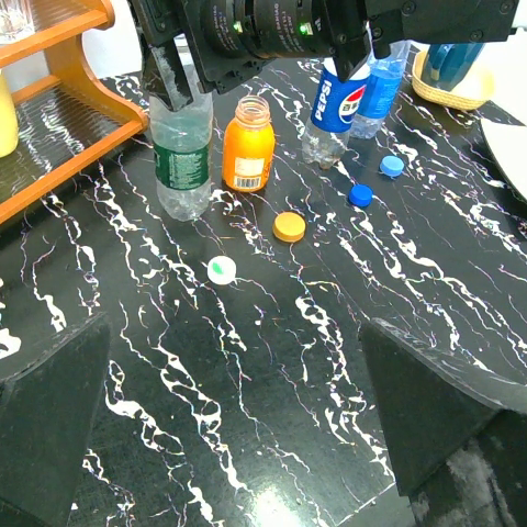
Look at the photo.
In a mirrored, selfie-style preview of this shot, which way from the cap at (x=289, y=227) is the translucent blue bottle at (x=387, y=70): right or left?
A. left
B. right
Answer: A
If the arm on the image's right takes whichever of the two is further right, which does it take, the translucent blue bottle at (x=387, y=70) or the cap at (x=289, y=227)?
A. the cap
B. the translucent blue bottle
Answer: B
